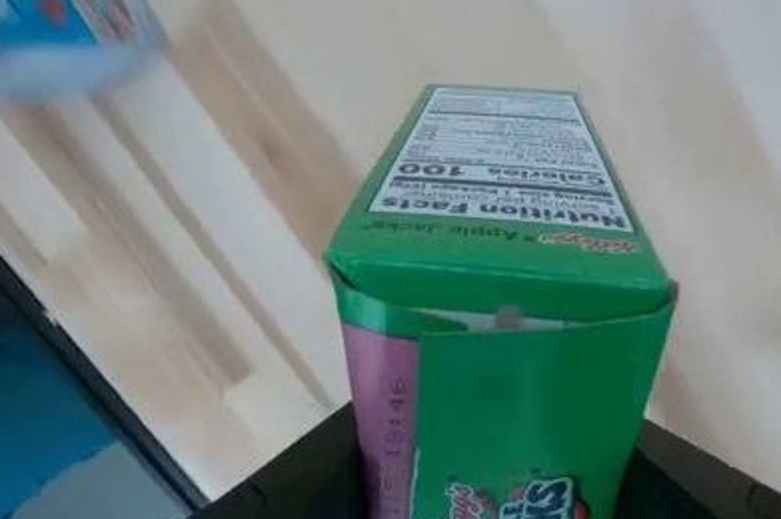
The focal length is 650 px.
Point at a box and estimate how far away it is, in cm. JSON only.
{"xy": [504, 288], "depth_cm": 7.4}
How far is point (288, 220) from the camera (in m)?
0.291
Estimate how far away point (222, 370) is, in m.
0.334
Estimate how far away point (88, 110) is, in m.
0.288
